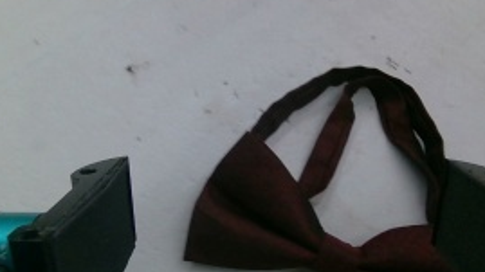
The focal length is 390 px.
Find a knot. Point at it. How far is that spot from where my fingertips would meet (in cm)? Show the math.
Where the fingertips would meet: at (278, 186), depth ≈ 11.4 cm
Knot: at (336, 262), depth ≈ 15.3 cm
Forward = object depth − fingertip depth = 15.3 − 11.4 = 3.9 cm
Right of the fingertips ≈ 2.6 cm
Down from the fingertips ≈ 3.3 cm
Distance = √(forward² + right² + down²) = √(3.9² + 2.6² + 3.3²) = 5.7 cm
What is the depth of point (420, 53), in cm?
23.0
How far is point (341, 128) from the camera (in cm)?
19.6
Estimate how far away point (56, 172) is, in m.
0.185
